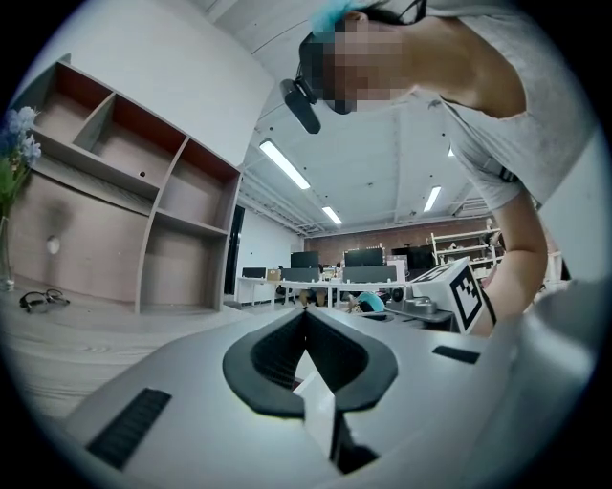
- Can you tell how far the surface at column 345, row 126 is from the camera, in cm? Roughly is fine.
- 177 cm
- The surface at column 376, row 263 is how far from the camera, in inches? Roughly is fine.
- 82 in
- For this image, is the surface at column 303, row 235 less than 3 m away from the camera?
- no
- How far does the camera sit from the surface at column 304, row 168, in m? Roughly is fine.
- 2.69 m
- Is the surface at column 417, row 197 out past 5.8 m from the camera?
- no
